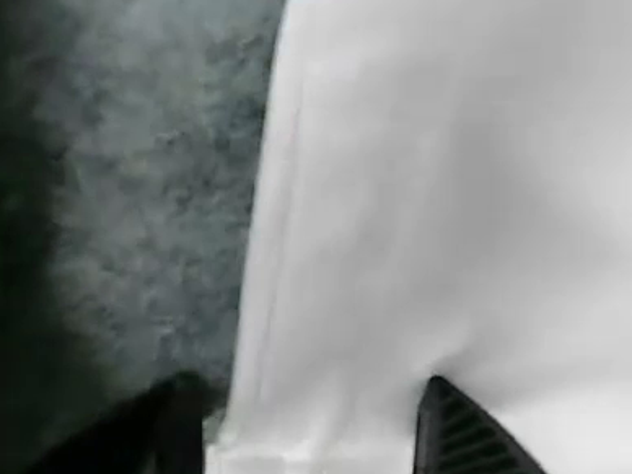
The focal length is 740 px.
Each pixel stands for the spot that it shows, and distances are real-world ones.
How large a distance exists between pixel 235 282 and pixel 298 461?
37 millimetres

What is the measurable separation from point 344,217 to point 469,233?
0.057 feet

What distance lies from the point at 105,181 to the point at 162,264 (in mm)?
15

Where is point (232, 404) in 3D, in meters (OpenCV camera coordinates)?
(-0.013, 0.027, 0.116)

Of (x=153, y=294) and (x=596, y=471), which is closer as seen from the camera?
(x=153, y=294)

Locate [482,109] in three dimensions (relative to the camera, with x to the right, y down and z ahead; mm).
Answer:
(20, -15, 93)

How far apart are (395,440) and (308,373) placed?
21 mm

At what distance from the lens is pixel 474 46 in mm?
88

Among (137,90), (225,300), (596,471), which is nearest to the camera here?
(137,90)

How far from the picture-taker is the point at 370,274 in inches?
4.10

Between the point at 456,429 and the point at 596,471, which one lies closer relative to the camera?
the point at 456,429

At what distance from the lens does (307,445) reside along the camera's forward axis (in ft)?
0.400

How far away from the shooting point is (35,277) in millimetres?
102

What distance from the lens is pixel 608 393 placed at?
12.1 cm

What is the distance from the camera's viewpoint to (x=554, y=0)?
0.281ft

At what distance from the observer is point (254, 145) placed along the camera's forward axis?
0.092 meters

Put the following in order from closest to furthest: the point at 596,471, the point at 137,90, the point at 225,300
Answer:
the point at 137,90 < the point at 225,300 < the point at 596,471

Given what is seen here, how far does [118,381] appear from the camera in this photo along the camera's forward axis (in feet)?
0.382

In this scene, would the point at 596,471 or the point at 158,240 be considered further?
the point at 596,471

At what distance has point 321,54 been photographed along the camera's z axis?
8.6cm

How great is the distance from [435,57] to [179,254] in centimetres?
4.2

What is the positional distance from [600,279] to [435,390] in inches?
1.09

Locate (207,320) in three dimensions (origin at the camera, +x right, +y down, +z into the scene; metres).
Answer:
(-0.016, 0.012, 0.109)
